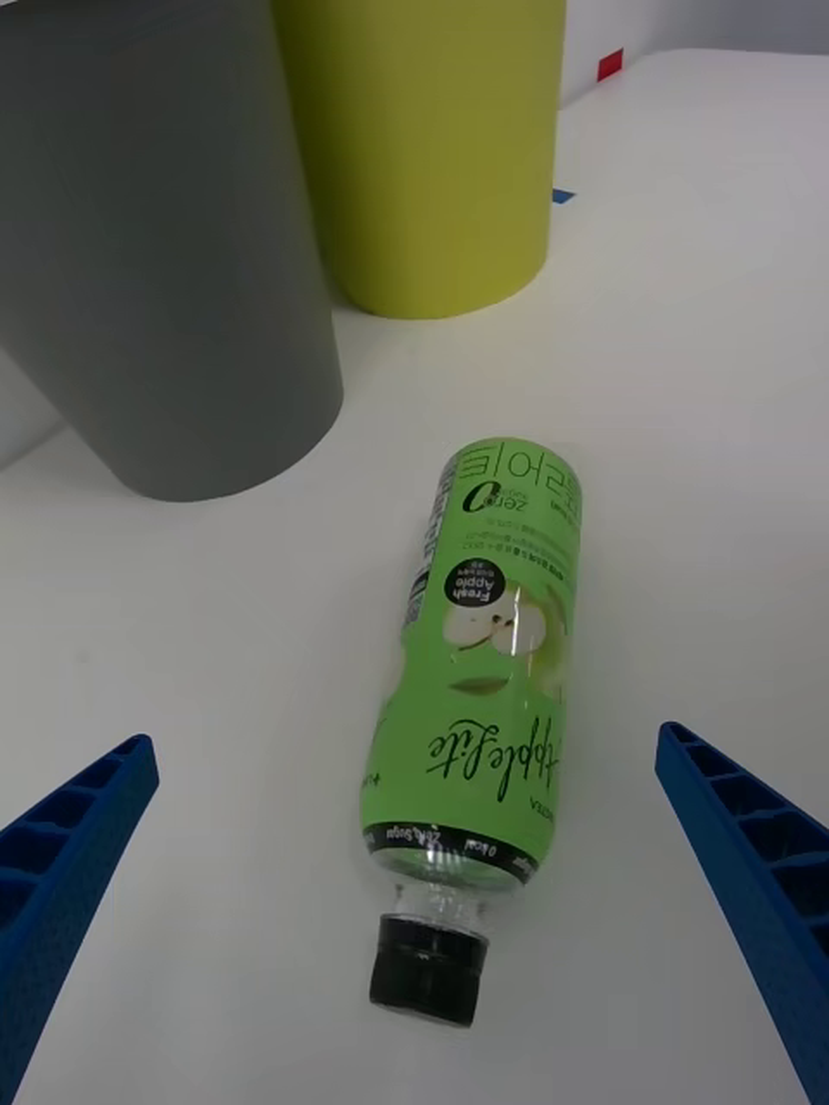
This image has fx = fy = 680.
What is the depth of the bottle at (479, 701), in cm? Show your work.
Real size ≈ 20.1 cm
Endpoints: (414, 1014), (534, 445)
Size in pixels = √((534 − 414)² + (1014 − 445)²) = 582 px
Distance = focal length × real size / size in pixels = 680 × 20.1 / 582 = 23.5 cm
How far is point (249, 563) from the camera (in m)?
0.352
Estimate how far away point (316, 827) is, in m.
0.255
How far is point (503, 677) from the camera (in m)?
0.216
